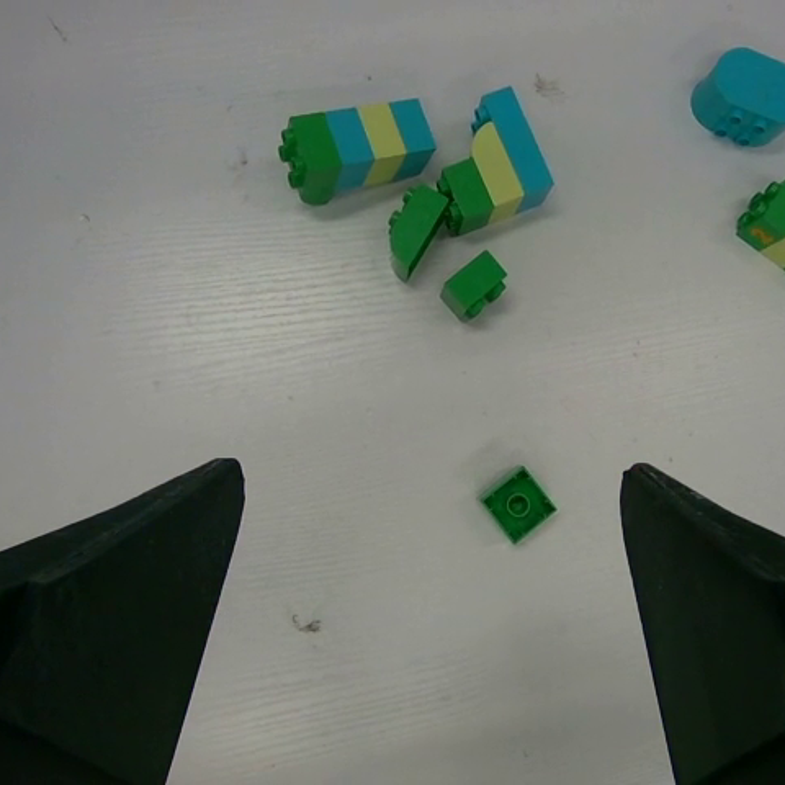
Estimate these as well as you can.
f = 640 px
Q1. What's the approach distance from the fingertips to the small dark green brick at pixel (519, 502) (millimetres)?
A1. Around 106 millimeters to go.

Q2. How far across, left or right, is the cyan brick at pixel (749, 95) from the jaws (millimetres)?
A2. Estimate: 182 millimeters right.

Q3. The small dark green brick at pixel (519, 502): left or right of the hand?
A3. I'd say right.

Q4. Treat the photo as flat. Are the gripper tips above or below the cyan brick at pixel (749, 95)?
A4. The gripper tips appear below the cyan brick at pixel (749, 95) in the photo.

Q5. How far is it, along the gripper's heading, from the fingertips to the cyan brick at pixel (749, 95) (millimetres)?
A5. Approximately 299 millimeters.

